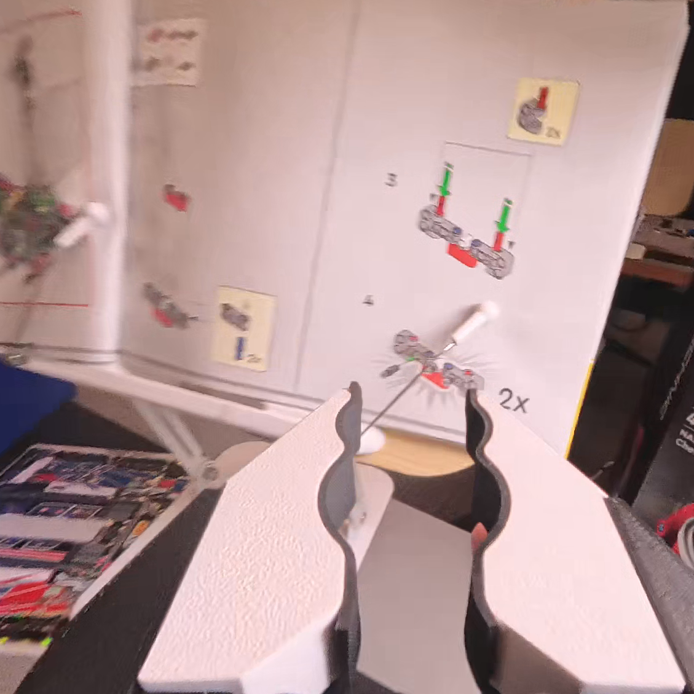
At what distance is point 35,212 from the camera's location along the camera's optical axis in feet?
0.987

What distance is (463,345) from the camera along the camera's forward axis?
0.223 m

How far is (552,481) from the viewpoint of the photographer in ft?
0.292

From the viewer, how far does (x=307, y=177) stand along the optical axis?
0.792 feet

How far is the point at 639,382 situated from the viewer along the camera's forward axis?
6.809 ft

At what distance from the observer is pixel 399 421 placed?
230 mm

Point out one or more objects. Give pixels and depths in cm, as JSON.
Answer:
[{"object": "sticker sheet", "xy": [21, 538], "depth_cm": 39.1}]

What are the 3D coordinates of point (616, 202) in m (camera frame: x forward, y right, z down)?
(0.204, 0.113, -0.057)

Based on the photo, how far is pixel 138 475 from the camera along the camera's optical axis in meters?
0.458

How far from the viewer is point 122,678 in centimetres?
6.1
